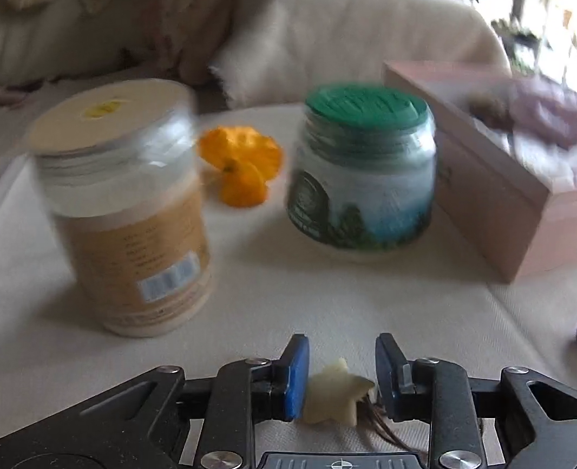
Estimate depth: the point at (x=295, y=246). 23.6 cm
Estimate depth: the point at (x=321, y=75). 38.7 cm
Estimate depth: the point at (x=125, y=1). 74.2 cm
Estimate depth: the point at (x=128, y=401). 8.1 cm
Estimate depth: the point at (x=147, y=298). 16.9 cm
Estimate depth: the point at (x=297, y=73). 38.0 cm
